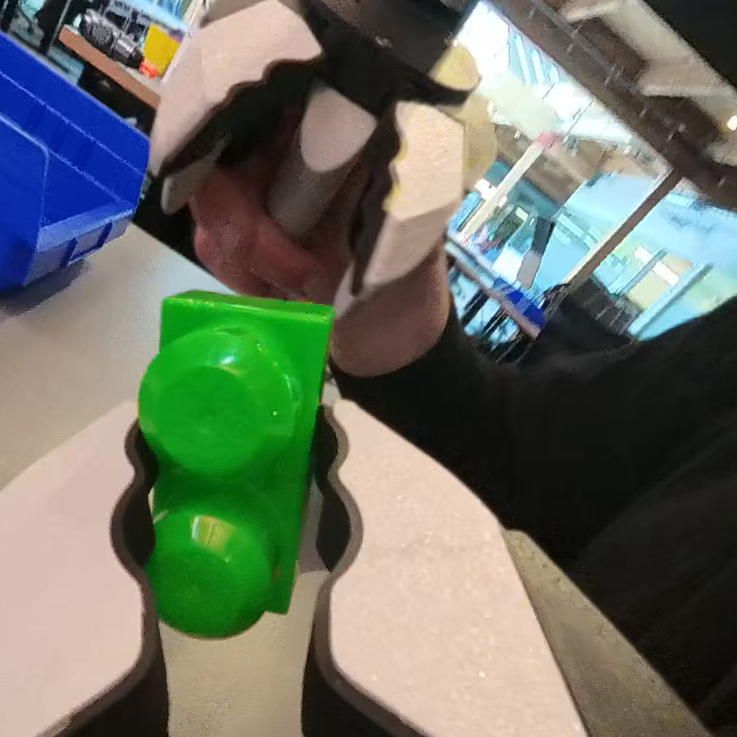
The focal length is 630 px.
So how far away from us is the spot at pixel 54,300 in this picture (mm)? 415 mm.
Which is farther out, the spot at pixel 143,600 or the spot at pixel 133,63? The spot at pixel 133,63.
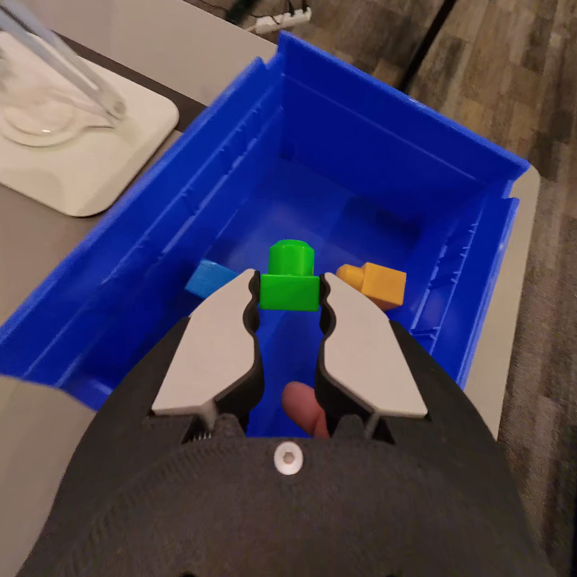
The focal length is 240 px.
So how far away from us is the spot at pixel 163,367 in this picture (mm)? 74 mm.
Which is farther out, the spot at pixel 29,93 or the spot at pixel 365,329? The spot at pixel 29,93.
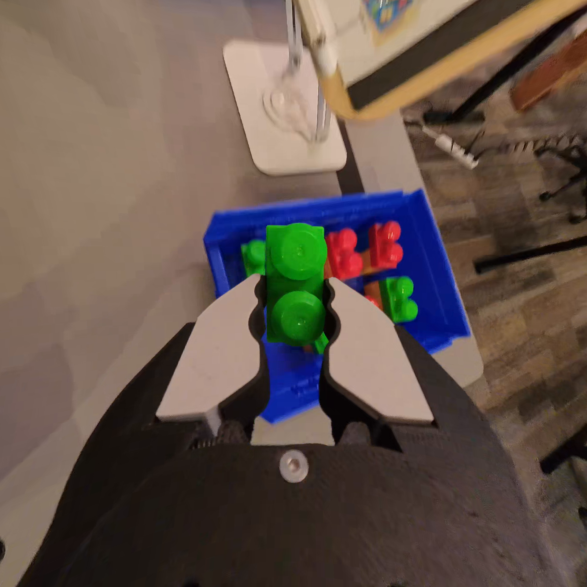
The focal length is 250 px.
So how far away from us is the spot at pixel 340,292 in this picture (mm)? 112 mm.
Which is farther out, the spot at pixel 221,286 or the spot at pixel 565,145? The spot at pixel 565,145.
